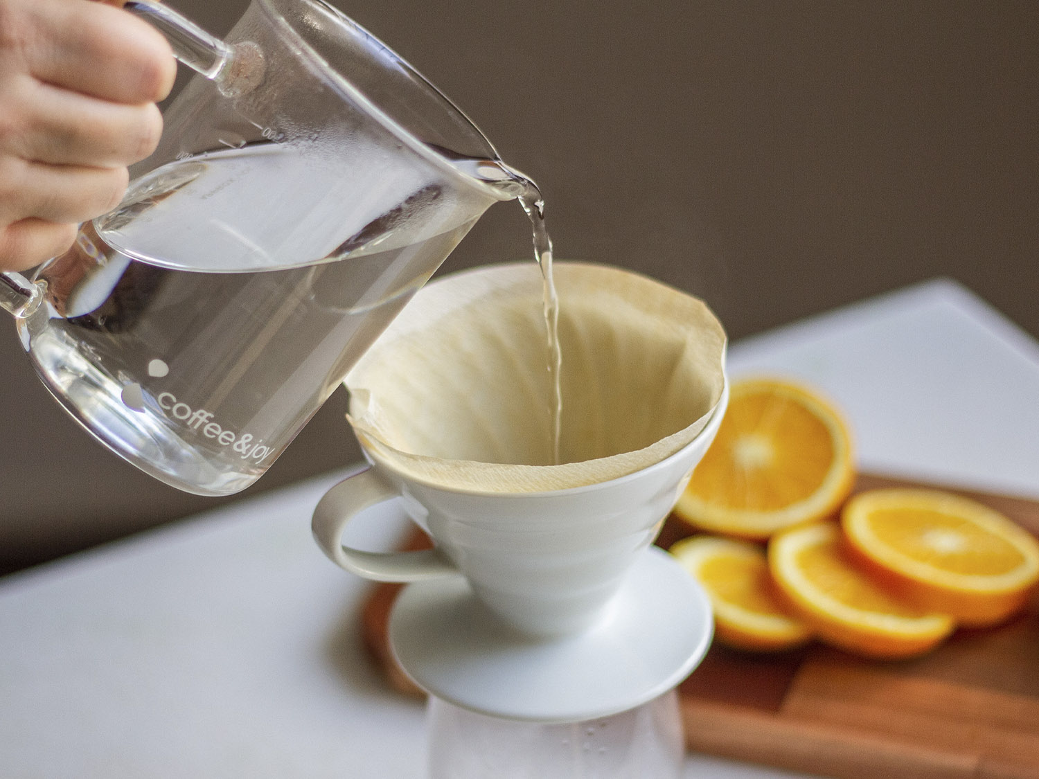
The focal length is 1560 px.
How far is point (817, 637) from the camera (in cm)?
58.1
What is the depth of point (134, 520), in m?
0.730
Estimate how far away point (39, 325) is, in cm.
41.9
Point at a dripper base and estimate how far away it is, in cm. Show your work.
Pixel: (555, 666)
Opposite edges: (399, 660), (711, 638)
Size in pixels = √((711 - 399)² + (660 - 638)²) = 313 px
Physical size ≈ 9.0 cm
Depth = focal length × physical size / size in pixels = 1560 × 9.0 / 313 = 44.9 cm
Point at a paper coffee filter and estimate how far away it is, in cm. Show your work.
Pixel: (502, 381)
Opposite edges: (352, 400), (723, 356)
Size in pixels = √((723 - 352)² + (400 - 356)²) = 374 px
Physical size ≈ 11.5 cm
Depth = focal length × physical size / size in pixels = 1560 × 11.5 / 374 = 48.0 cm
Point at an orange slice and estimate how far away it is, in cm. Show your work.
Pixel: (849, 597)
Opposite edges: (770, 541), (928, 649)
Size in pixels = √((928 - 770)² + (649 - 541)²) = 191 px
Physical size ≈ 7.1 cm
Depth = focal length × physical size / size in pixels = 1560 × 7.1 / 191 = 58.0 cm
